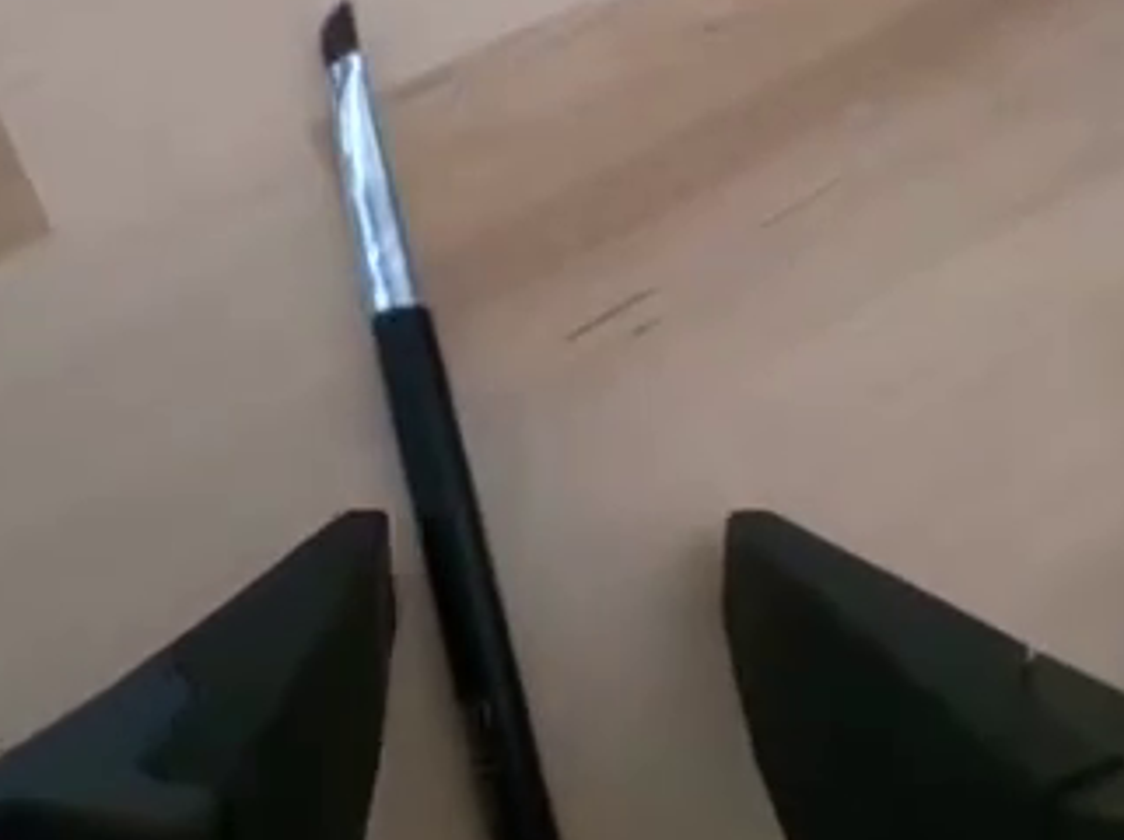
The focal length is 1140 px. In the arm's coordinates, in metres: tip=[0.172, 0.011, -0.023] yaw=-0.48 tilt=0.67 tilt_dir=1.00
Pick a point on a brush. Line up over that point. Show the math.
Brush: at (449, 491)
Spot straight below the gripper: (565, 572)
Gap right in the picture ≈ -0.011 m
Gap up in the picture ≈ 0.007 m
Picture right, in the arm's axes = (cos(yaw), sin(yaw)) = (cos(-0.48), sin(-0.48)) = (0.887, -0.462)
Picture up, in the arm's axes = (-sin(yaw), cos(yaw)) = (0.462, 0.887)
Move = gap right × picture right + gap up × picture up = -0.011 × (0.887, -0.462) + 0.007 × (0.462, 0.887) = (-0.007, 0.011) m
Goal = tip + move = (0.172, 0.011) + (-0.007, 0.011) = (0.165, 0.022) m
Length of the move = √((-0.007)² + 0.011²) = 0.013 m
Lined up already (within 0.02 m)? 0.013 < 0.02, so yes
